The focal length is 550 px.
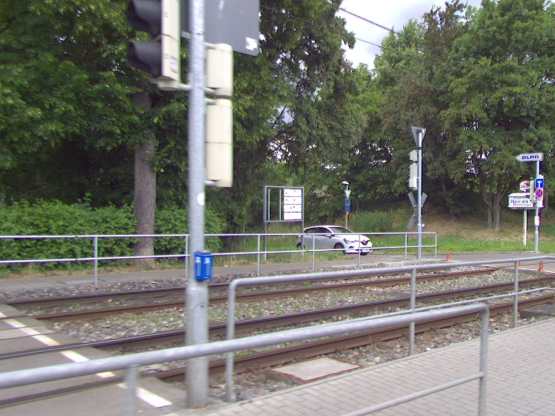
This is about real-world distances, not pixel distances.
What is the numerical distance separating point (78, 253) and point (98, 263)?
76 cm

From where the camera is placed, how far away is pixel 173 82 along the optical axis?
387 centimetres

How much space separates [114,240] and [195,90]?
34.1 feet

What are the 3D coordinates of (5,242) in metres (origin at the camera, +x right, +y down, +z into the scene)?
(-5.85, 0.72, 12.23)

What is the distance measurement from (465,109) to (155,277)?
2339 centimetres

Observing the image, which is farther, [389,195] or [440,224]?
[389,195]

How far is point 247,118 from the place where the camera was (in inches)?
633

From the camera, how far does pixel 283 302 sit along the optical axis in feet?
31.6

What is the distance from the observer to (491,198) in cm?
3363

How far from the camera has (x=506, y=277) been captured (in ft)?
45.3

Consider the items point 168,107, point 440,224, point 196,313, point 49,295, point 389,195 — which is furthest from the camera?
point 389,195

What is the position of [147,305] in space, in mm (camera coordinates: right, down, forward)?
(-2053, 1477, 8824)

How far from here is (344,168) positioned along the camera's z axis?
3902cm

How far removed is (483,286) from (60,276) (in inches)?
346

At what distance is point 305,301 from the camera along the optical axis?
9.84 metres

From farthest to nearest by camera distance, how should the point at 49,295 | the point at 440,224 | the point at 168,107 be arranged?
the point at 440,224
the point at 168,107
the point at 49,295

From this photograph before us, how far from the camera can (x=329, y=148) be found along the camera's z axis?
20.3 m

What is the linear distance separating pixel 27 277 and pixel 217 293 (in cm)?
421

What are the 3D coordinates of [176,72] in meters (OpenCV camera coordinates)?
(-0.70, -0.90, 3.90)

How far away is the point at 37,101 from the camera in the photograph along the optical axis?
1307 cm

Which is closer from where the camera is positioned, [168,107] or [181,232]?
[168,107]

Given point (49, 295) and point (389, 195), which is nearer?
point (49, 295)

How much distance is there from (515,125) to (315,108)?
17629mm
